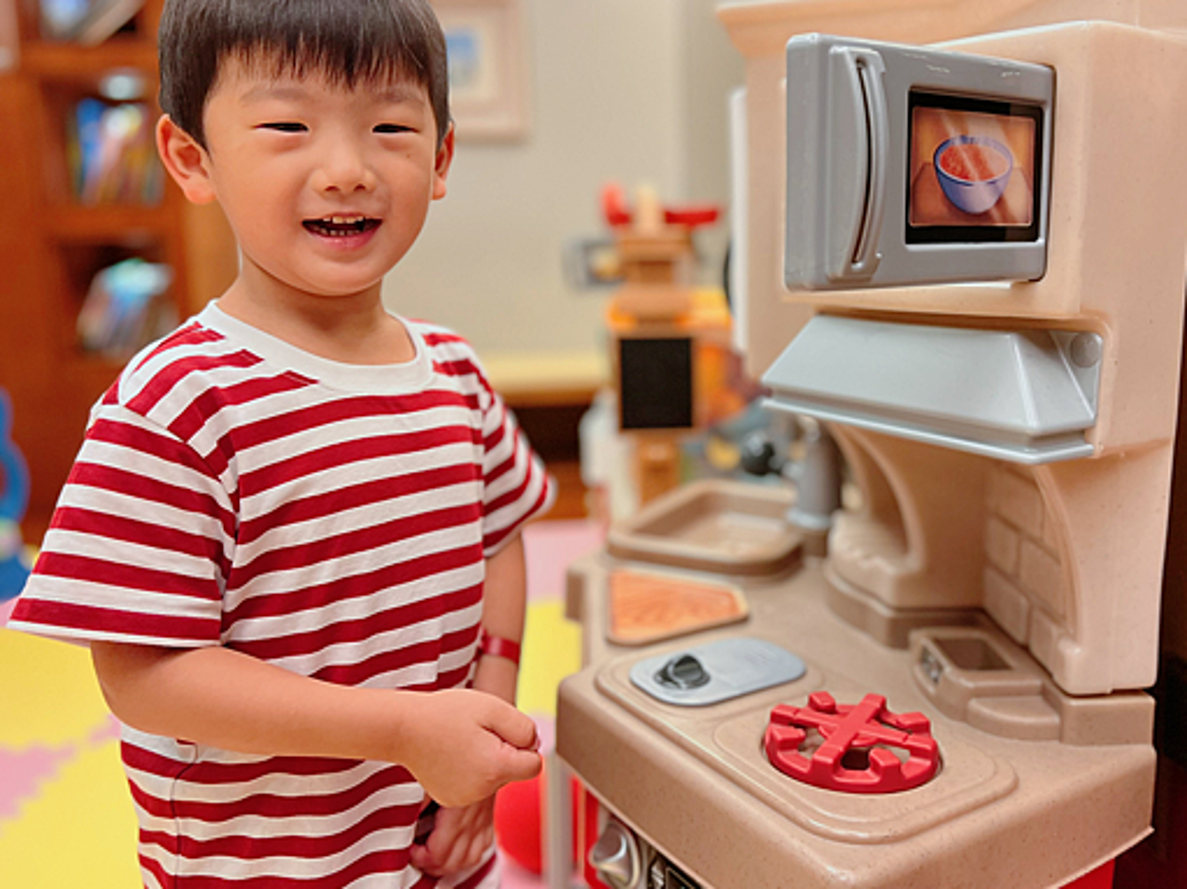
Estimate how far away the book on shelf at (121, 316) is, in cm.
216.6
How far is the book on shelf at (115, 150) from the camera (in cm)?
217.0
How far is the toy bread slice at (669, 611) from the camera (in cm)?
91.7
